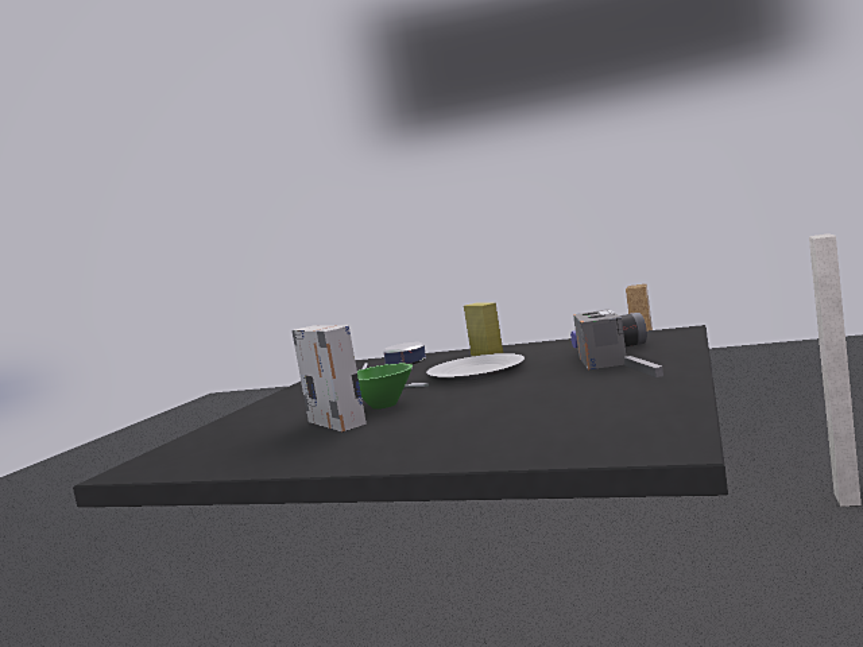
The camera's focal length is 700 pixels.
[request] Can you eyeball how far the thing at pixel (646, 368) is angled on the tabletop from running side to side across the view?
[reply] 82 degrees
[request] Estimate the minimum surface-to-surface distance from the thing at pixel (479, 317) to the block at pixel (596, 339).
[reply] 16.7 centimetres
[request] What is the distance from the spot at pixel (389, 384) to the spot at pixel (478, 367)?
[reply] 25.8 centimetres
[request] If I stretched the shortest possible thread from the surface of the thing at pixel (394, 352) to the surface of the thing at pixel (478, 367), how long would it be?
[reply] 13.3 centimetres
